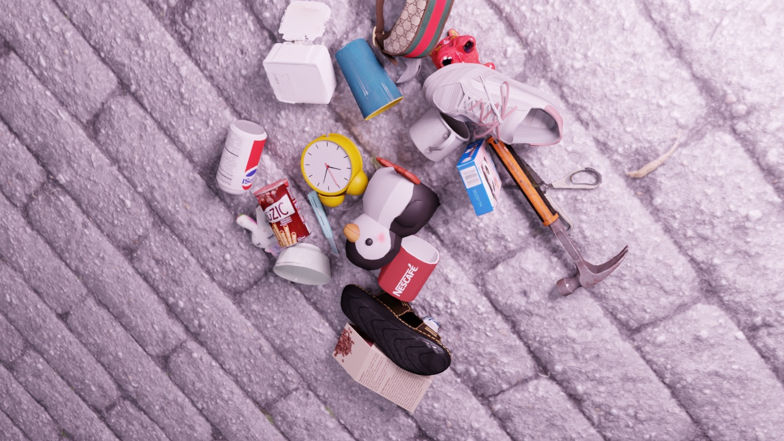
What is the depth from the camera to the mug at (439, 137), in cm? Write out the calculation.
Edges: (462, 121), (426, 157)
Physical span across the view ≈ 8.5 cm
Span in pixels = √((462 - 426)² + (157 - 121)²) = 51 px
Focal length ≈ 560 px
Distance = focal length · physical span / span in pixels = 560 · 8.5 / 51 = 93.3 cm
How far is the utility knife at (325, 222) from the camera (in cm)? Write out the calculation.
Edges: (310, 191), (337, 254)
Physical span across the view ≈ 13.8 cm
Span in pixels = √((337 - 310)² + (254 - 191)²) = 69 px
Distance = focal length · physical span / span in pixels = 560 · 13.8 / 69 = 112.0 cm
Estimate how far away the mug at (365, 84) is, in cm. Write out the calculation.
Edges: (344, 45), (385, 110)
Physical span across the view ≈ 13.1 cm
Span in pixels = √((385 - 344)² + (110 - 45)²) = 77 px
Distance = focal length · physical span / span in pixels = 560 · 13.1 / 77 = 95.3 cm
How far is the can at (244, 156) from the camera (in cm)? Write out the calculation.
Edges: (250, 121), (228, 193)
Physical span across the view ≈ 14.6 cm
Span in pixels = √((250 - 228)² + (193 - 121)²) = 75 px
Distance = focal length · physical span / span in pixels = 560 · 14.6 / 75 = 109.0 cm
